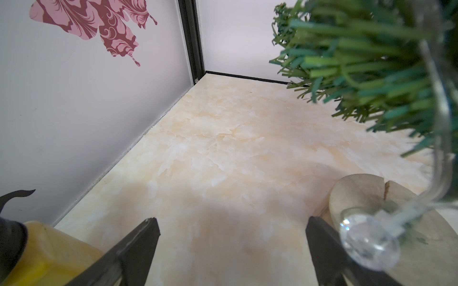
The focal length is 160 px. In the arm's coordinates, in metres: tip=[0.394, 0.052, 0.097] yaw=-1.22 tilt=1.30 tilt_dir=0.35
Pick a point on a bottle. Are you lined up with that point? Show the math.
Bottle: at (40, 256)
Going straight down, the gripper lands at: (232, 264)
Error right in the image ≈ -0.113 m
Error up in the image ≈ -0.010 m, ignoring height (the point only appears above the landing spot because of the viewpoint)
Image right, in the arm's axes = (cos(yaw), sin(yaw)) = (cos(-1.22), sin(-1.22)) = (0.344, -0.939)
Image up, in the arm's axes = (-sin(yaw), cos(yaw)) = (0.939, 0.344)
Move = error right · image right + error up · image up = -0.113 · (0.344, -0.939) + (-0.010) · (0.939, 0.344) = (-0.048, 0.103) m
Goal = tip + move = (0.394, 0.052) + (-0.048, 0.103) = (0.346, 0.155) m
Length of the move = √((-0.048)² + 0.103²) = 0.114 m
Lined up (within 0.02 m)? 0.114 ≥ 0.02, so no
